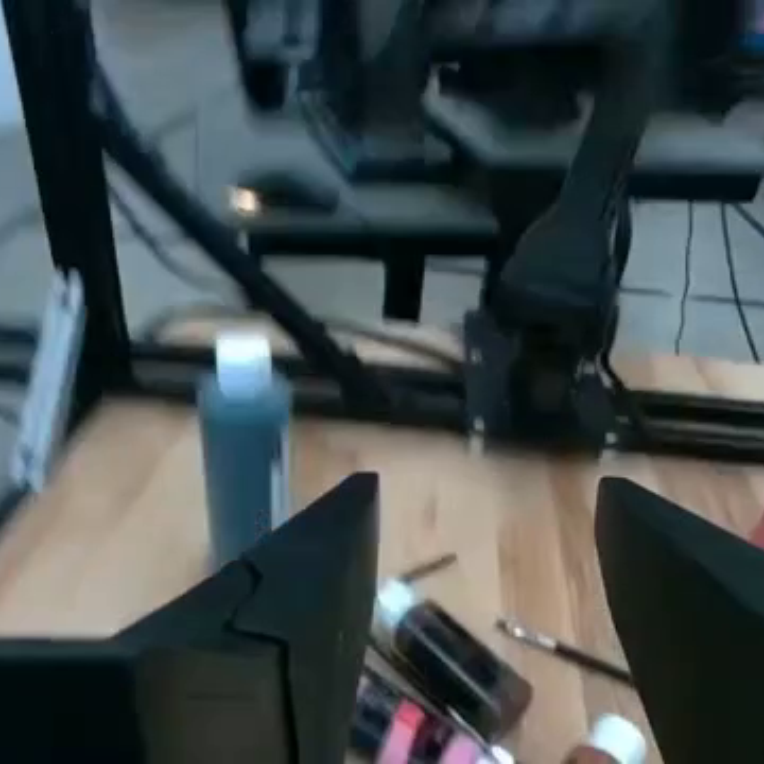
To tow the round white cap at (242, 346) toward the nearer side edge of the picture, do you pull it left? yes
Which edge of the white-capped blue bottle at (242, 393), right or left as the camera sees it, should a person grab to hold it at the end nearest the gripper? right
